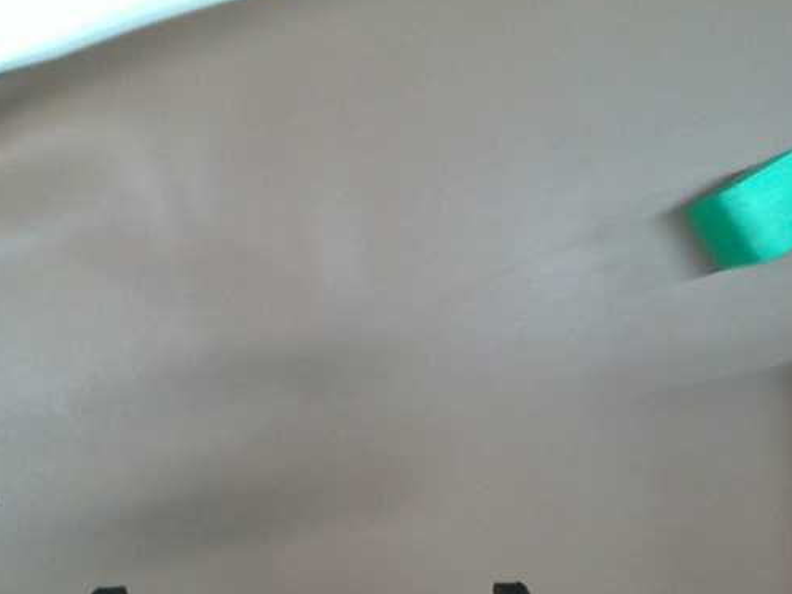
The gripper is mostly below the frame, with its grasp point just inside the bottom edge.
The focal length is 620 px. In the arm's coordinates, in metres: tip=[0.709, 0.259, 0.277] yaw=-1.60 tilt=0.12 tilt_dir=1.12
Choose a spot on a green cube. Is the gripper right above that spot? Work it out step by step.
Green cube: at (786, 199)
Where the gripper would land: (375, 429)
Offset right in the image ≈ 0.239 m
Offset up in the image ≈ 0.139 m
Image right, in the arm's axes = (cos(yaw), sin(yaw)) = (cos(-1.60), sin(-1.60)) = (-0.029, -1.000)
Image up, in the arm's axes = (-sin(yaw), cos(yaw)) = (1.000, -0.029)
Move = offset right · image right + offset up · image up = 0.239 · (-0.029, -1.000) + 0.139 · (1.000, -0.029) = (0.132, -0.243) m
Goal = tip + move = (0.709, 0.259) + (0.132, -0.243) = (0.841, 0.016) m
Distance to move = √(0.132² + (-0.243)²) = 0.277 m
Lined up (within 0.02 m)? 0.277 ≥ 0.02, so no
